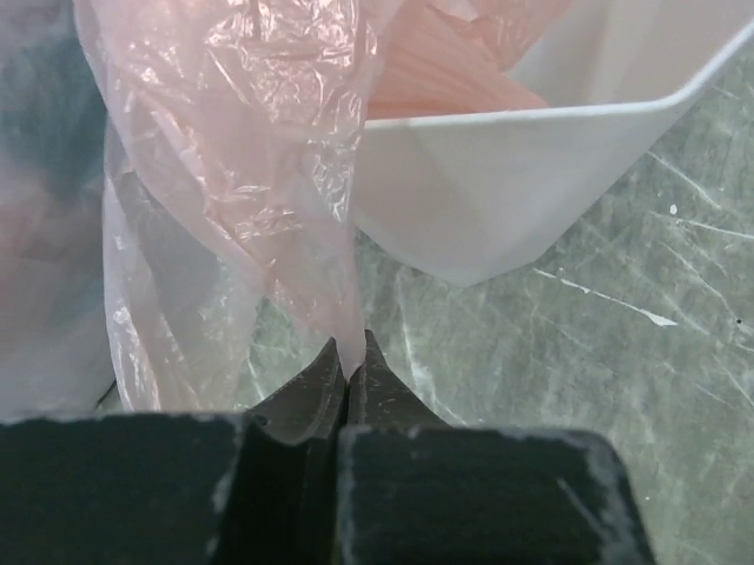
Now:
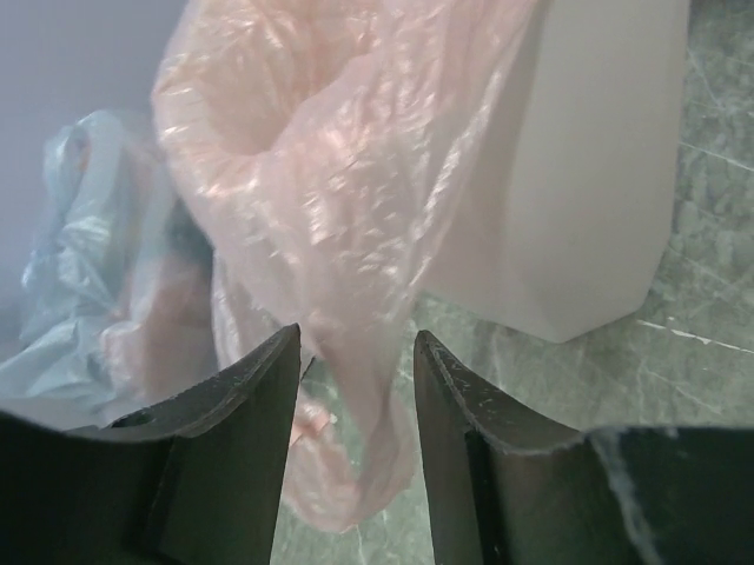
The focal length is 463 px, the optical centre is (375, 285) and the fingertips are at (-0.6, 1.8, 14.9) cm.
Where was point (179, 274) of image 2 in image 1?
[19, 186]
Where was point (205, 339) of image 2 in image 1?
[61, 276]
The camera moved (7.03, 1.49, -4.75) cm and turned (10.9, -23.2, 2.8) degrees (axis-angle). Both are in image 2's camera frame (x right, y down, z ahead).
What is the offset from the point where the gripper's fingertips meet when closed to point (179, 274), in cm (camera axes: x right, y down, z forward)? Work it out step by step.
In image 1: (19, 186)
Lens distortion: small
Corrected for the turn = (19, 186) rotated by (-10.9, 23.2, -2.8) degrees = (259, 296)
Shift in x = 259 - 179 = 80 px
Pixels from centre = 259 - 375 = -116 px
Depth = (focal length * move right - pixels from centre * move ahead) / shift = (463 * 7.03 - (-116) * (-4.75)) / 80 = (3254.89 - 551) / 80 = 2703.89 / 80 = 33.8 cm
Right of the camera = (x - centre x) * depth / focal length = (179 - 375) * 33.8 / 463 = -14.3 cm
Down from the camera = (y - centre y) * depth / focal length = (274 - 285) * 33.8 / 463 = -0.8 cm
From the fingertips = (right, down, depth) - fingertips = (-14.3, -0.8, 33.8) - (-0.6, 1.8, 14.9) = (-13.7, -2.6, 18.9) cm
Would closing now pinch that exact spot? no
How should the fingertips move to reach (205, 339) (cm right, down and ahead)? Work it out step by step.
In image 1: (61, 276)
Lens distortion: small
Corrected for the turn = (61, 276) rotated by (-10.9, 23.2, -2.8) degrees = (285, 369)
Shift in x = 285 - 205 = 80 px
Pixels from centre = 285 - 375 = -90 px
Depth = (focal length * move right - pixels from centre * move ahead) / shift = (463 * 7.03 - (-90) * (-4.75)) / 80 = (3254.89 - 427.5) / 80 = 2827.39 / 80 = 35.3 cm
Right of the camera = (x - centre x) * depth / focal length = (205 - 375) * 35.3 / 463 = -13.0 cm
Down from the camera = (y - centre y) * depth / focal length = (339 - 285) * 35.3 / 463 = 4.1 cm
From the fingertips = (right, down, depth) - fingertips = (-13.0, 4.1, 35.3) - (-0.6, 1.8, 14.9) = (-12.4, 2.3, 20.4) cm
Would closing now pinch that exact spot? no
